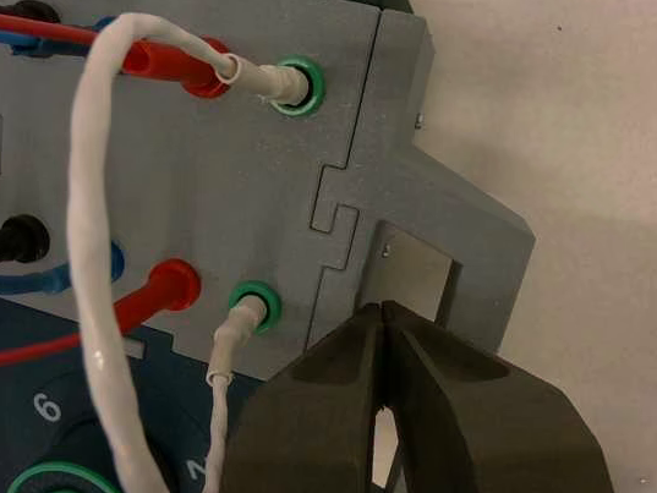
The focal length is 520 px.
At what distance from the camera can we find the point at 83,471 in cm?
14.0

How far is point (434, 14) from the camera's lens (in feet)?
0.600

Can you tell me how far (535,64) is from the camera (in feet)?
0.590

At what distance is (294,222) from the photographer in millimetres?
130

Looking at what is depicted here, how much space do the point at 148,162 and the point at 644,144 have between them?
16.5 centimetres

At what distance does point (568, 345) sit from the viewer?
20.3 centimetres

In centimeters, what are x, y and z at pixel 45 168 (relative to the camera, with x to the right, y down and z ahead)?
(-7.5, -2.1, 14.1)

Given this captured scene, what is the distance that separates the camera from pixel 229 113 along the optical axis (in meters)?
0.126

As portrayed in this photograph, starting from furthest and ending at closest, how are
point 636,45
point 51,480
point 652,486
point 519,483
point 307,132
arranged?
point 652,486 > point 636,45 > point 51,480 > point 307,132 > point 519,483

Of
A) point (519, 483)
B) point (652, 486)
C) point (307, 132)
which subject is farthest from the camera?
point (652, 486)

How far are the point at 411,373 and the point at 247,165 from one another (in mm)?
63

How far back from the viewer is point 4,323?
15.9cm

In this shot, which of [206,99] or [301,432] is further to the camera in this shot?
[206,99]

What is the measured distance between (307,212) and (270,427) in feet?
0.208

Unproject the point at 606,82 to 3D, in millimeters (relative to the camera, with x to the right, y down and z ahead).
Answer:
(97, -57, 176)

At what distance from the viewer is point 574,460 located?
6.9 centimetres

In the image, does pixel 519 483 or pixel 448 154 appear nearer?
pixel 519 483

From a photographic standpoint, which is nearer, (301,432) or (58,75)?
(301,432)

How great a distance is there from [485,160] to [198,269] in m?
0.114

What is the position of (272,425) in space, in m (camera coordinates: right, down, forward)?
(-0.008, 0.026, 0.075)

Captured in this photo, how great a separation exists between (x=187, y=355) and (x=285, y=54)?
85 mm

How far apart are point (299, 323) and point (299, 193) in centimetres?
3.4

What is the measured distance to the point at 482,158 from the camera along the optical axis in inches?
7.56
